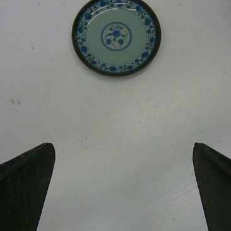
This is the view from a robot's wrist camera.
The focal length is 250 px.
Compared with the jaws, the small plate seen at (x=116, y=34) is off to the left.
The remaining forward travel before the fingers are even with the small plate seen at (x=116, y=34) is 303 millimeters.
